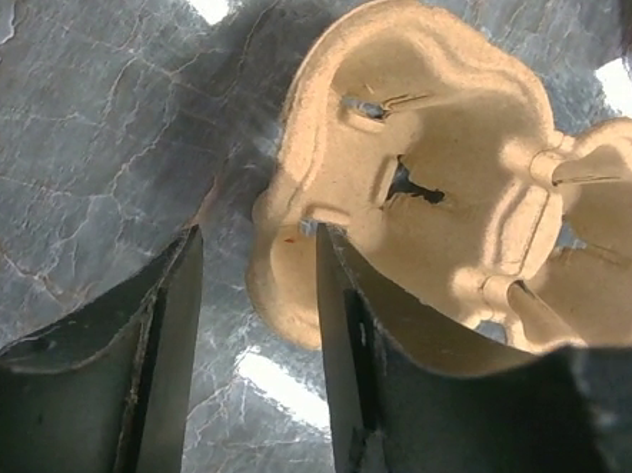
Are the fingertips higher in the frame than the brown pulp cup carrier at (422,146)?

nope

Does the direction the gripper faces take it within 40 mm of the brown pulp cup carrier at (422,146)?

nope

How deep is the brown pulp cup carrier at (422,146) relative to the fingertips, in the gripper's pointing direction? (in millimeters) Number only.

61

